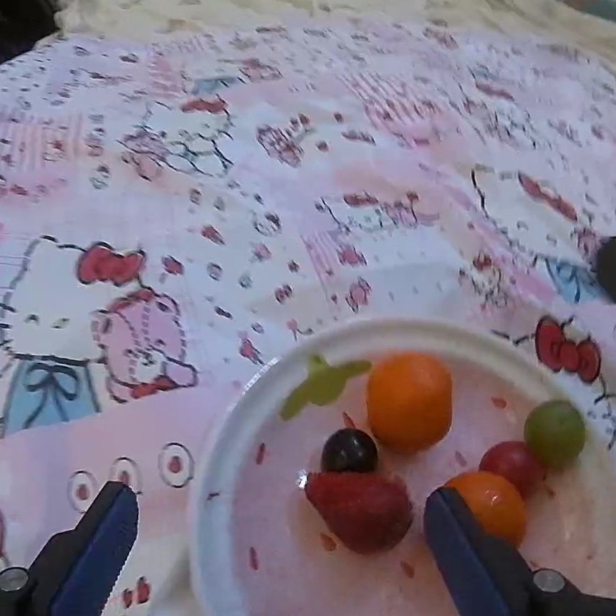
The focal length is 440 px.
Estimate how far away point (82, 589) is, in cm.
7.4
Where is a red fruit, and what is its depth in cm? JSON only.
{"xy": [513, 463], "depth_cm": 17.2}
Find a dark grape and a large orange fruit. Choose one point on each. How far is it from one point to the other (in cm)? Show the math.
Dark grape: pixel (348, 452), depth: about 18.1 cm
Large orange fruit: pixel (410, 402), depth: about 17.7 cm
Offset in the image plane: about 3.3 cm
Depth offset = 18.1 - 17.7 = 0.4 cm
Distance = sqrt(offset in the image plane^2 + depth offset^2) = sqrt(3.3^2 + 0.4^2) = 3.3 cm
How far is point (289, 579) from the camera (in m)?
0.163
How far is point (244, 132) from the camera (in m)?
0.319
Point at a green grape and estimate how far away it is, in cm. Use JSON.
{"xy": [555, 430], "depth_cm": 17.2}
